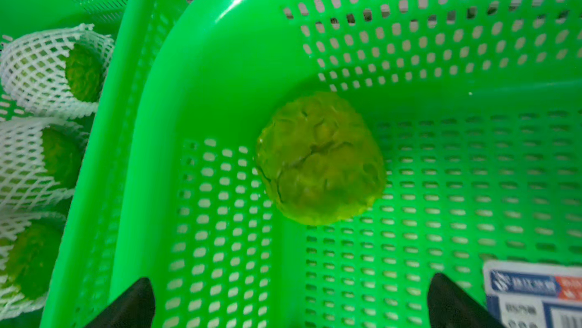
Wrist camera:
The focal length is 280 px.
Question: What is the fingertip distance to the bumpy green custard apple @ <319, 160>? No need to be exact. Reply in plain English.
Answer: Measured at the fingertips, my distance to the bumpy green custard apple @ <319, 160> is 2 inches.

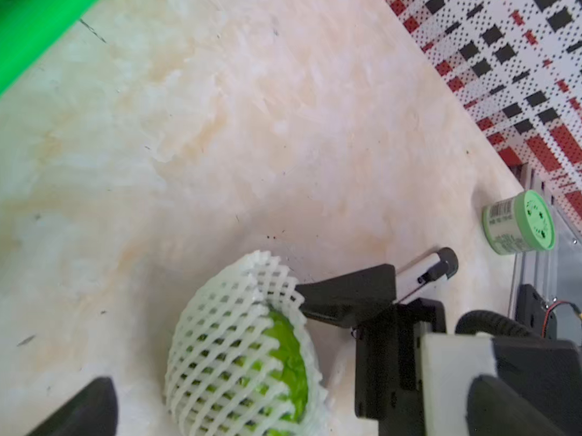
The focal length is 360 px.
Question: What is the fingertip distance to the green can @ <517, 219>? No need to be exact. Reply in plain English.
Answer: Measured at the fingertips, my distance to the green can @ <517, 219> is 16 inches.

